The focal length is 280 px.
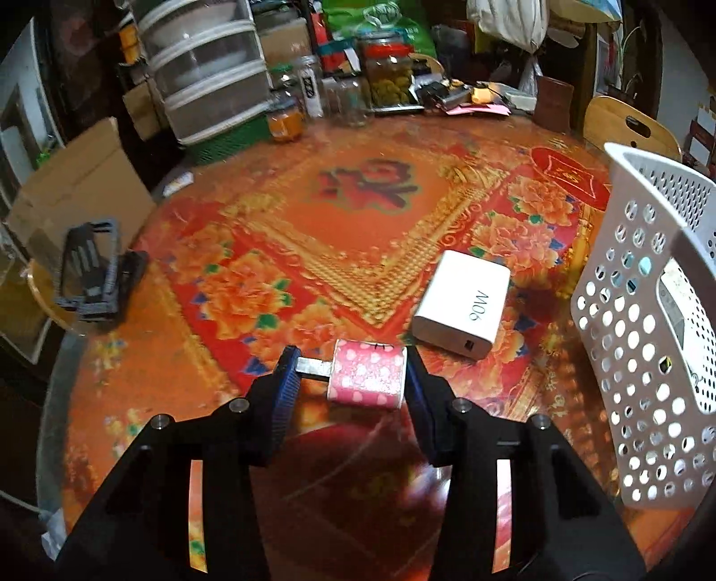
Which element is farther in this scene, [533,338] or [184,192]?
[184,192]

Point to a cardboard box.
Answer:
(76, 188)

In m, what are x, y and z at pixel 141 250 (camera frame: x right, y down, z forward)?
(-0.312, -0.048, 0.325)

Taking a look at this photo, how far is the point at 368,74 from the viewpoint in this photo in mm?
439

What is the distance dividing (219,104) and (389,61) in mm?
344

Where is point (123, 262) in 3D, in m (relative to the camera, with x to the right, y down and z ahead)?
(-0.305, -0.027, 0.280)

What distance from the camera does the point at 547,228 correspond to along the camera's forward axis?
0.22 meters

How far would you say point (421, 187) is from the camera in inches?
11.57

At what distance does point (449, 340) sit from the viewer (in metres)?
0.15

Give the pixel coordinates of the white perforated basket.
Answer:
(645, 371)

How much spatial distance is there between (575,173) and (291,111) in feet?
1.59

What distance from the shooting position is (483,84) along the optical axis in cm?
46.0

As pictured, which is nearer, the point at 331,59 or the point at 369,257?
the point at 369,257

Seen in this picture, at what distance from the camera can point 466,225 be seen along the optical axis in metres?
0.24

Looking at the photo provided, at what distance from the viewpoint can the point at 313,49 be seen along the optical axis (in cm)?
71.0

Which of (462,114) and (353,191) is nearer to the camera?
(353,191)

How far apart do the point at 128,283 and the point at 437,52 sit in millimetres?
1218

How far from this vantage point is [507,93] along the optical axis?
47.5 cm

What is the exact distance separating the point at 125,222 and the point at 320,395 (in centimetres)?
41.3
